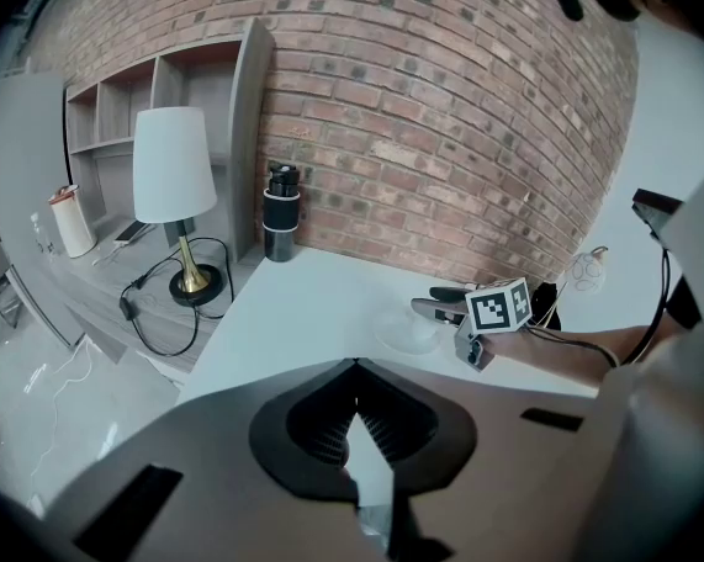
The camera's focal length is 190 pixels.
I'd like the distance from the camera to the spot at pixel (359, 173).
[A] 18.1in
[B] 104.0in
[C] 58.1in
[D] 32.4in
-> A
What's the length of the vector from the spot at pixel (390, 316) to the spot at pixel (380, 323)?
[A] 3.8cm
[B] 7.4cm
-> A
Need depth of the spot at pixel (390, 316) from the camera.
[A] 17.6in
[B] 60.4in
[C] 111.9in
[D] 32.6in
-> A
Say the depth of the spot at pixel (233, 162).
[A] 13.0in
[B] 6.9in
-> A
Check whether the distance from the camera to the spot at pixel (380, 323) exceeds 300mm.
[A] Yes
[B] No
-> A
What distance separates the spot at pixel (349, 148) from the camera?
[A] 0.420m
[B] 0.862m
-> A
